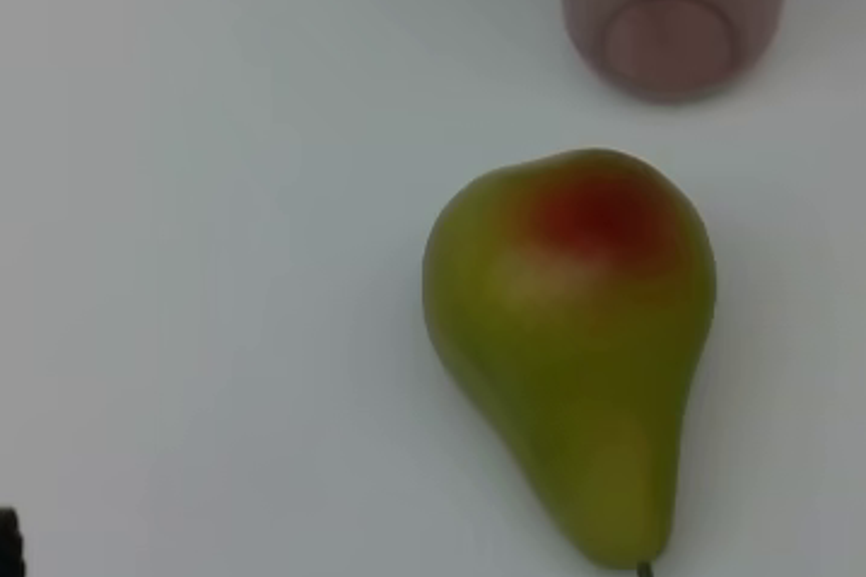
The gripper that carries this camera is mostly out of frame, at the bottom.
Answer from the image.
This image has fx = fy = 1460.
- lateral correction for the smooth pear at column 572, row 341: right
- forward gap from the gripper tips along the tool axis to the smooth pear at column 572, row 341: 19.1 centimetres
